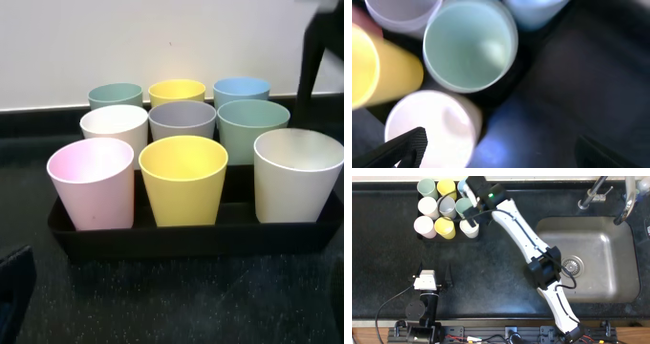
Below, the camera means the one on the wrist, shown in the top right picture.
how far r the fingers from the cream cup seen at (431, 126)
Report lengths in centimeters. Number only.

10.8

